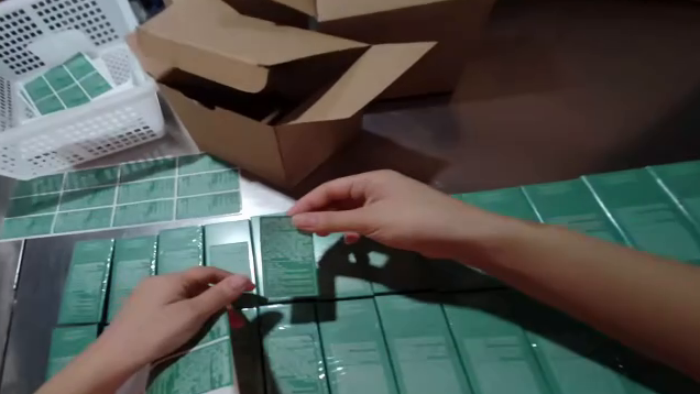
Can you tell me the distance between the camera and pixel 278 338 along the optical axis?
267 mm

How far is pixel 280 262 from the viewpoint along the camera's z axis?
250 mm

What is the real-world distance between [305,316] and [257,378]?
0.260 feet

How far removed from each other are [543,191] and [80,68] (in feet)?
2.36

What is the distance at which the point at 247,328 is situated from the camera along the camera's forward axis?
27.4 centimetres

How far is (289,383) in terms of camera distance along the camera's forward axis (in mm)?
243

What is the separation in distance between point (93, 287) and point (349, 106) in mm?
325

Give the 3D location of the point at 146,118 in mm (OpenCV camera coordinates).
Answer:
(-250, -132, 416)

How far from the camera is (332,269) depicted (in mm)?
314

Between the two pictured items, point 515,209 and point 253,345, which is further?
point 515,209

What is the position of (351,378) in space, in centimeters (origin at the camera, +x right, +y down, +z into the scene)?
(0.5, 18.8, 25.3)

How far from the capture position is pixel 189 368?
0.18 m

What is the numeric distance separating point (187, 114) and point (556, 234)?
1.256ft

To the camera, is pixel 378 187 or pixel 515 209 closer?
pixel 378 187

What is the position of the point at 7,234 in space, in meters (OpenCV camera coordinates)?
(-0.452, 0.054, 0.363)

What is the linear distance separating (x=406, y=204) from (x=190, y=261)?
0.21 m

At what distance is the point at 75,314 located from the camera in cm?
26.7

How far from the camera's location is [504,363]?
0.895 ft

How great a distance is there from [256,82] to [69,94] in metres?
0.50

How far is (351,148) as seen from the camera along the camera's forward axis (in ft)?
1.51
